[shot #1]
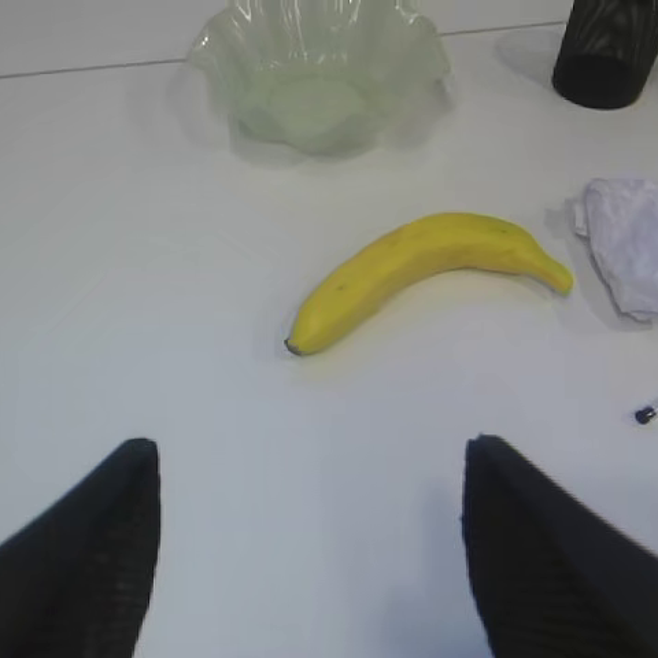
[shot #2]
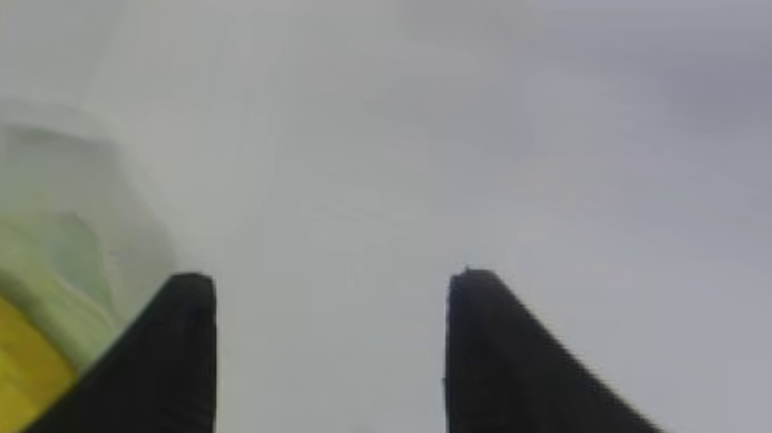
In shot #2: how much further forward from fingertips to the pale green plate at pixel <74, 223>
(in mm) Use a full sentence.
Looking down the gripper's axis, the fingertips are behind the pale green plate at pixel <74, 223> by 266mm.

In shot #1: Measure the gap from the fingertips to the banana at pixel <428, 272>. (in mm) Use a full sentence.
The gap from the gripper tips to the banana at pixel <428, 272> is around 367mm.

